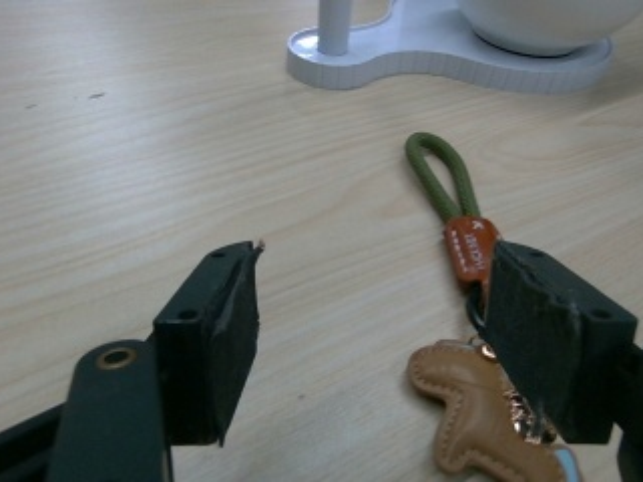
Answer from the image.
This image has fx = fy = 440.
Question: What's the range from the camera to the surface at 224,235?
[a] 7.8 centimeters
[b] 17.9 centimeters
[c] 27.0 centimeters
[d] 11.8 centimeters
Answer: b

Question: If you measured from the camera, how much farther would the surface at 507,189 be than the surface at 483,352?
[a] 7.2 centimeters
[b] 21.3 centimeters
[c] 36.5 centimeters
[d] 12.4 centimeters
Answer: a

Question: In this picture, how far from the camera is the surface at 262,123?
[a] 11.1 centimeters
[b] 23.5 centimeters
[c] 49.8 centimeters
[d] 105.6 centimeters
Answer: b

